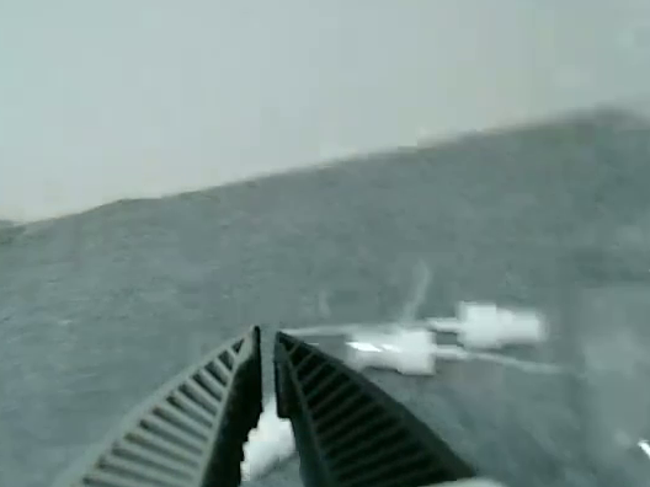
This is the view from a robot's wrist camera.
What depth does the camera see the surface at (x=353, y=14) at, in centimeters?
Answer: 46.3 centimeters
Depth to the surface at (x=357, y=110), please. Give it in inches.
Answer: 20.0 inches
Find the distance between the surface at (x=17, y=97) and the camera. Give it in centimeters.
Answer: 46.2 centimeters
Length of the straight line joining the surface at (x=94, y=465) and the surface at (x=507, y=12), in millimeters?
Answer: 481 millimeters
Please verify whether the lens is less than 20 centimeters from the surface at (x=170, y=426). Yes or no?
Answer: yes
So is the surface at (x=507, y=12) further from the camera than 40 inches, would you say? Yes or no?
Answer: no
